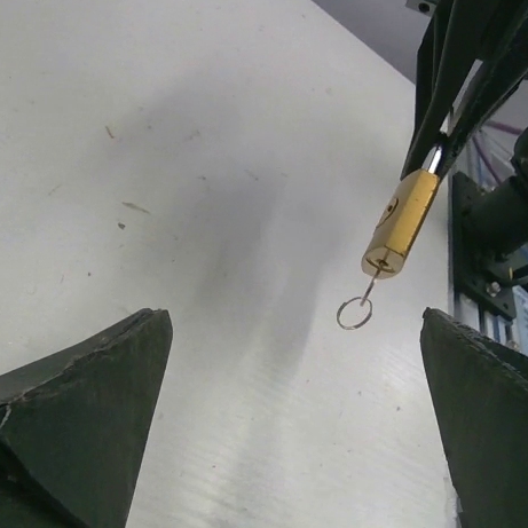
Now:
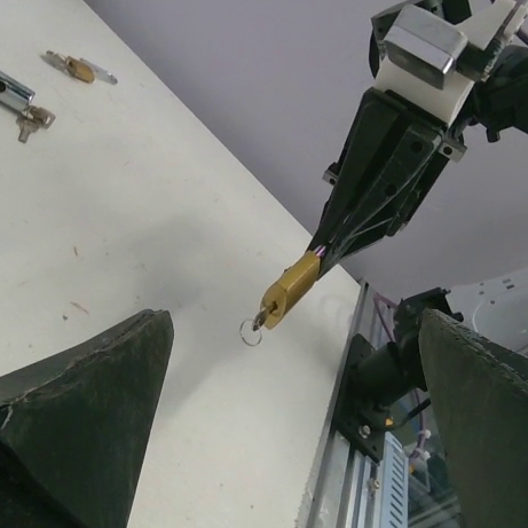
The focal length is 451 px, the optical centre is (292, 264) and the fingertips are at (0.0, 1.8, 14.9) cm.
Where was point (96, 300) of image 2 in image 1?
[155, 194]
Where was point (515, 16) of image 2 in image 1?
out of view
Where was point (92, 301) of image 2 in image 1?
[150, 197]
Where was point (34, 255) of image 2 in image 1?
[57, 148]
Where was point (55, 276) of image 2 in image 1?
[93, 171]
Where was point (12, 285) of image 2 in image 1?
[40, 196]
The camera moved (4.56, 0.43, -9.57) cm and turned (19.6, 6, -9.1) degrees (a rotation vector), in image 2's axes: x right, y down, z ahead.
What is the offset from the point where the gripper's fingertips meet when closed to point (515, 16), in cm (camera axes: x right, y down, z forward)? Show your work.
Same point in image 1: out of view, so can't triangulate
Estimated depth ≈ 25.0 cm
Right of the camera ≈ 12.6 cm
Down from the camera ≈ -14.0 cm
Offset = (right, down, depth) - fingertips = (12.6, -14.0, 25.0) - (0.0, 1.8, 14.9) = (12.6, -15.8, 10.1) cm
Would the fingertips close on that exact spot? no
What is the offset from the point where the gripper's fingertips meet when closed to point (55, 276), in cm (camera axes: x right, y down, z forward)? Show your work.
Same point in image 1: (93, 171)
Lens distortion: small, but the parallax is too slight for a reliable depth
Estimated depth ≈ 33.3 cm
Right of the camera ≈ -17.7 cm
Down from the camera ≈ 0.9 cm
Offset = (right, down, depth) - fingertips = (-17.7, 0.9, 33.3) - (0.0, 1.8, 14.9) = (-17.7, -0.9, 18.4) cm
Would the fingertips close on that exact spot? no
